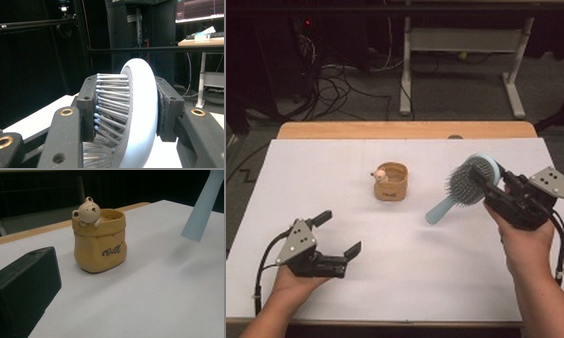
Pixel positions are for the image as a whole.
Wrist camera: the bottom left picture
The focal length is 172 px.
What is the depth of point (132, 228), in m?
0.418
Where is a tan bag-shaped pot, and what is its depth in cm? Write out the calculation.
Pixel: (99, 243)
Edges: (98, 204), (100, 271)
Size in pixels = √((100 − 98)² + (271 − 204)²) = 67 px
Real size ≈ 9.4 cm
Depth = focal length × real size / size in pixels = 172 × 9.4 / 67 = 24.1 cm
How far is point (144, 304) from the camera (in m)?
0.208
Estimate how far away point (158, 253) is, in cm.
31.8
